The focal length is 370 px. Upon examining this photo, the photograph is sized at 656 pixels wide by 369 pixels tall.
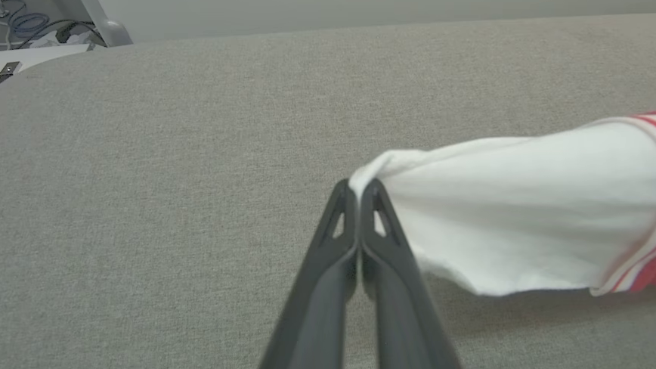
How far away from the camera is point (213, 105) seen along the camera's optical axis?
352 millimetres

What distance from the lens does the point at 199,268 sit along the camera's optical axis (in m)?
0.26

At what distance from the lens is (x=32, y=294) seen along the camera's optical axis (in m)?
0.26

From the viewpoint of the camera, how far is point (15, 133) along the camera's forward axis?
353 mm

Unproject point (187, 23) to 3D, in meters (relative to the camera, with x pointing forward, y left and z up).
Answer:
(0.662, 0.256, 0.294)

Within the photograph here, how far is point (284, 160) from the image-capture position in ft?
1.01

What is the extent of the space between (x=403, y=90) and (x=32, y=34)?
1.21 meters

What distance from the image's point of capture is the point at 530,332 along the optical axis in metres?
0.23

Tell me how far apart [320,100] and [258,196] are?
115 millimetres

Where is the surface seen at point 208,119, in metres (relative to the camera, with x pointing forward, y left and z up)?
(0.341, 0.110, 0.061)

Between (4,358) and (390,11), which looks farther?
(390,11)

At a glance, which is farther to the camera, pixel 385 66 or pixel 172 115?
pixel 385 66

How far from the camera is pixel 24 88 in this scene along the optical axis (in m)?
0.40

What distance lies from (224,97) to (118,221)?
146 millimetres

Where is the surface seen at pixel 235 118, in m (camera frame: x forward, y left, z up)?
(0.339, 0.085, 0.061)

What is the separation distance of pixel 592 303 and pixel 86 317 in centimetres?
33.7

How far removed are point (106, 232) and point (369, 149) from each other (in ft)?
0.70

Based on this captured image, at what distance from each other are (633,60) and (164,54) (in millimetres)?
531

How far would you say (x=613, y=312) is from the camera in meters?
0.24

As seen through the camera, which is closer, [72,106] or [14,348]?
[14,348]

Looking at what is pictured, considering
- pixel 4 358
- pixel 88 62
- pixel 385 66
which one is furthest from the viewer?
pixel 88 62

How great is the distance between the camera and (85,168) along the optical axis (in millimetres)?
318

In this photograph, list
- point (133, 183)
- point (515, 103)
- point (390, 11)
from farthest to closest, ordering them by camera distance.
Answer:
1. point (390, 11)
2. point (515, 103)
3. point (133, 183)
